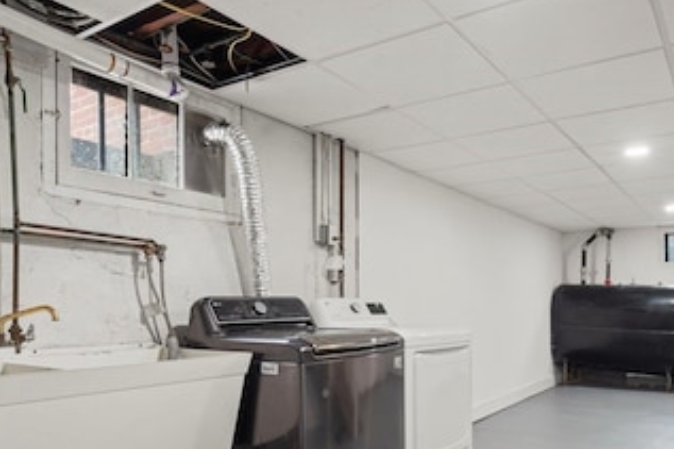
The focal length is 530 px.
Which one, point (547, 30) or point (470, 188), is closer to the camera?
point (547, 30)

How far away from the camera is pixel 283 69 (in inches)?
100

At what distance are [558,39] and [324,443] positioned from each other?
183 centimetres

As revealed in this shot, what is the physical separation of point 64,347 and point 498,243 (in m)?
4.50

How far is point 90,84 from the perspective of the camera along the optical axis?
2.45m

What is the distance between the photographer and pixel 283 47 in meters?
2.35

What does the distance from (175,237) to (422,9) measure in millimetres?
1475

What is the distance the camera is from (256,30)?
220cm

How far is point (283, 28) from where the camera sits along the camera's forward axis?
7.14 feet

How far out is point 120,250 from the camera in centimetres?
239

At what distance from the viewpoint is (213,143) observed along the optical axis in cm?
286

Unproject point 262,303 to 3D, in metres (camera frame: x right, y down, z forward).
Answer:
(-0.35, 0.41, 2.63)

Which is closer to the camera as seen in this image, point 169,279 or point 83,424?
point 83,424

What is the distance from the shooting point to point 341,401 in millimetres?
2048

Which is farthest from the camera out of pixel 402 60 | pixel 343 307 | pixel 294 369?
pixel 343 307

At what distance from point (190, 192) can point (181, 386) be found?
45.9 inches

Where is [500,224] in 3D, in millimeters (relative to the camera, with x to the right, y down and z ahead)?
(1809, 36, 5709)

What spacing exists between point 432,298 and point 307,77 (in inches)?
93.8

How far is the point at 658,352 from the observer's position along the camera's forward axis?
5895mm

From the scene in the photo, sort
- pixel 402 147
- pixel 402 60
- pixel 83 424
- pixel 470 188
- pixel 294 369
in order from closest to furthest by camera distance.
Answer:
pixel 83 424, pixel 294 369, pixel 402 60, pixel 402 147, pixel 470 188

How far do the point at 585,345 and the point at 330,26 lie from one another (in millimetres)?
5820

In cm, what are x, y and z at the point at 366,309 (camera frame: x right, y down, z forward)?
(19, 51, 304)

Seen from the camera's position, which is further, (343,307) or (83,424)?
(343,307)
